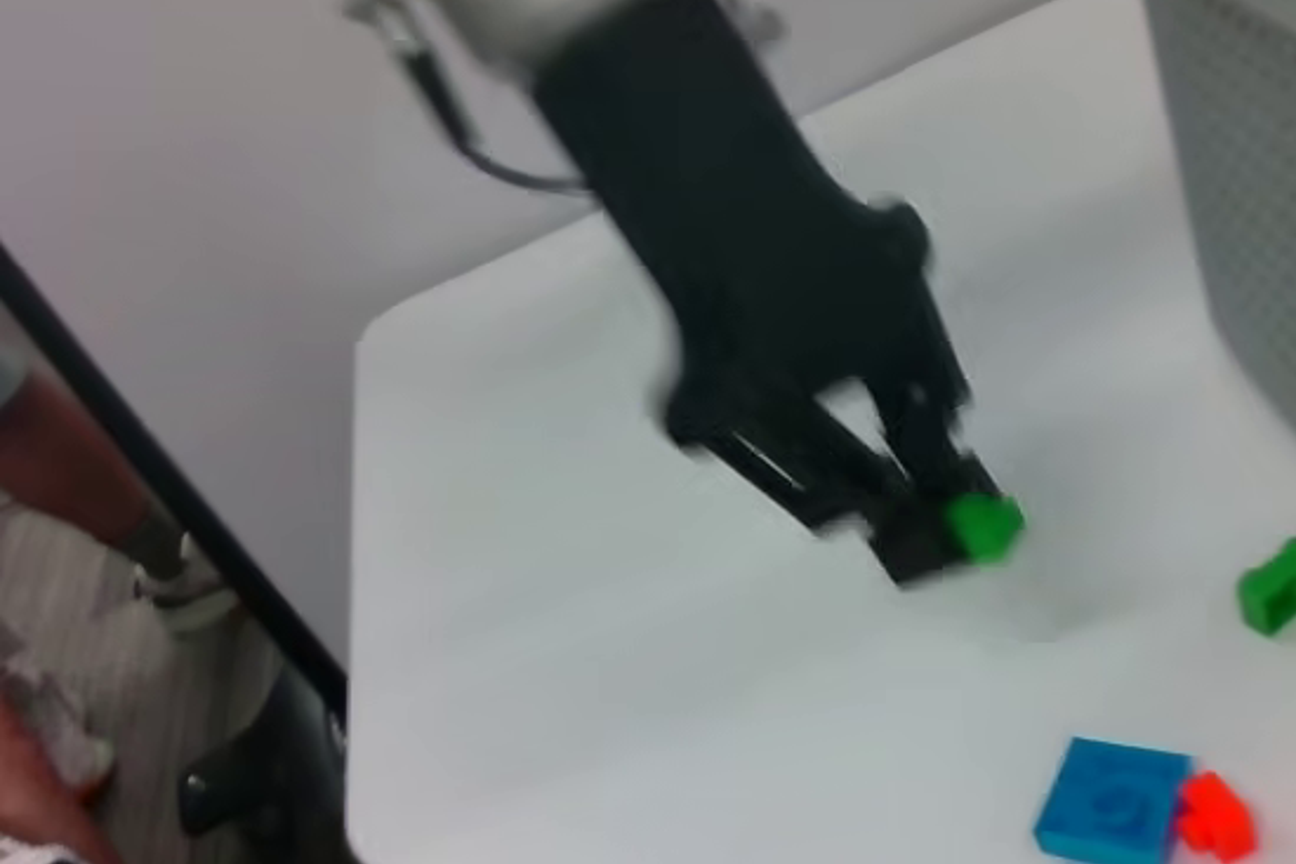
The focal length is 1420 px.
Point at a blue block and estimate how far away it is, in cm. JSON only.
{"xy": [1113, 801], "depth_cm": 35.7}
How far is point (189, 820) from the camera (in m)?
1.558
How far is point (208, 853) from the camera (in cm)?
164.4
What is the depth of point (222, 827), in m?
1.669
